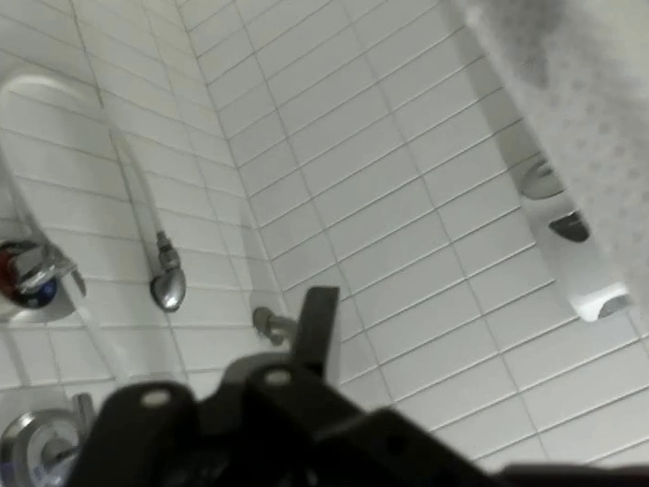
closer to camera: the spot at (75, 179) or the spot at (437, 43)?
the spot at (75, 179)
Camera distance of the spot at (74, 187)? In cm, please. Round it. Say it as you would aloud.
one hundred four centimetres
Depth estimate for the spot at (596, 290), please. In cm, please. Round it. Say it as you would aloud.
one hundred seven centimetres
